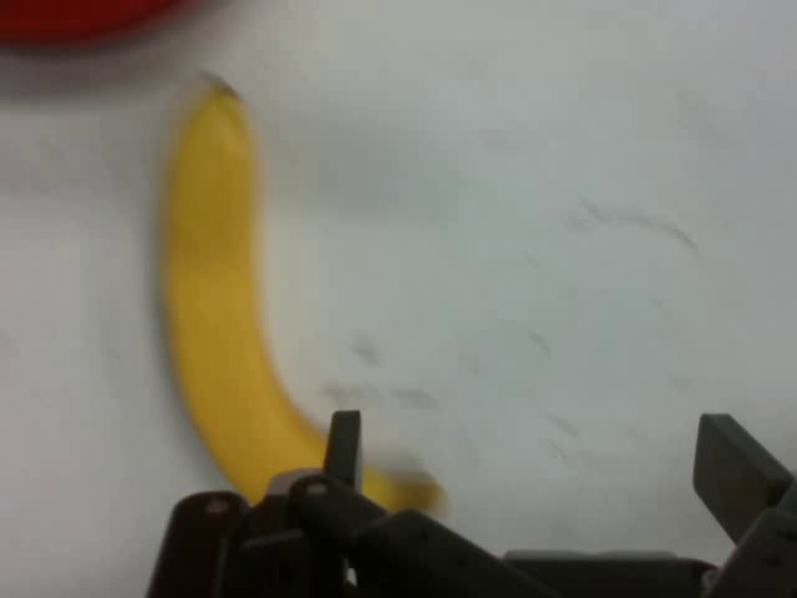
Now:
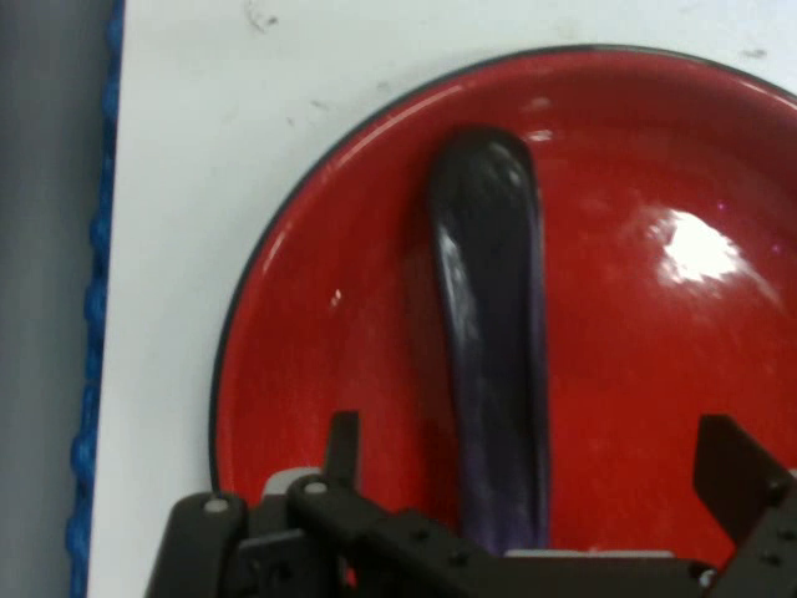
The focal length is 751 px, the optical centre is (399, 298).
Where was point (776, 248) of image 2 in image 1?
out of view
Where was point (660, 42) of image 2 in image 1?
out of view
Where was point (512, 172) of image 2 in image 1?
out of view
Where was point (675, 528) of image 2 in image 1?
out of view
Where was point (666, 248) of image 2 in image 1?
out of view
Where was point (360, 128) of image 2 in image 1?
out of view
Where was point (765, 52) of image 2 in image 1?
out of view
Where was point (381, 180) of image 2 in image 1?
out of view
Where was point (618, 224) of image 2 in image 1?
out of view
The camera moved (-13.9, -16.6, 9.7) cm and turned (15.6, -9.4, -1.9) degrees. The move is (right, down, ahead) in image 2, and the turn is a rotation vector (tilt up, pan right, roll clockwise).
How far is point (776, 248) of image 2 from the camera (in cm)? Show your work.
In image 1: out of view, so can't triangulate
Depth ≈ 27.0 cm
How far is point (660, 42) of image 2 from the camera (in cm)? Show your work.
In image 1: out of view, so can't triangulate
Depth ≈ 28.9 cm
